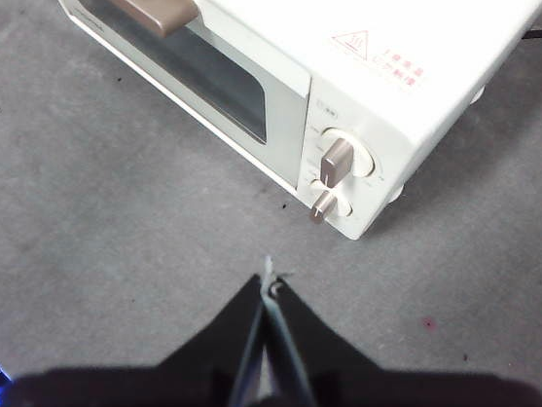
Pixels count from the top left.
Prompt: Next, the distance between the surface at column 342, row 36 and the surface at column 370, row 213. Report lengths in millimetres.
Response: 126 millimeters

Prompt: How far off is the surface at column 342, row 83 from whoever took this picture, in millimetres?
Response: 214 millimeters

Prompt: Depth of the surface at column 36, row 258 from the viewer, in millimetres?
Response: 388 millimeters

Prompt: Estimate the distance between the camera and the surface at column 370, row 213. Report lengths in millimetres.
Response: 301 millimeters

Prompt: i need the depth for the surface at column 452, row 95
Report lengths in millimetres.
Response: 211 millimeters

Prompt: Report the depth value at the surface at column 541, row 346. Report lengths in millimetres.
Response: 368 millimeters

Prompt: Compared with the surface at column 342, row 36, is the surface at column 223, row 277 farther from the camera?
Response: yes

